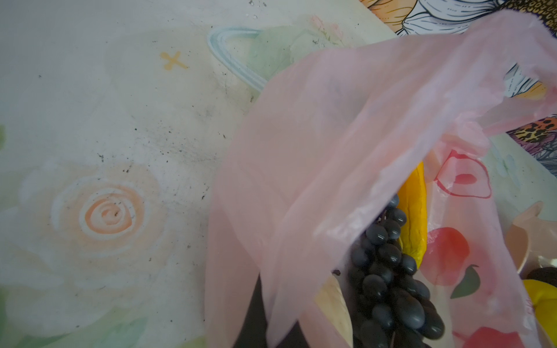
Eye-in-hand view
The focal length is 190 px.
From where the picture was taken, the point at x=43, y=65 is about 6 inches away.
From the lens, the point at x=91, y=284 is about 5 inches away.
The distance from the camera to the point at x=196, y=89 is 7 inches.
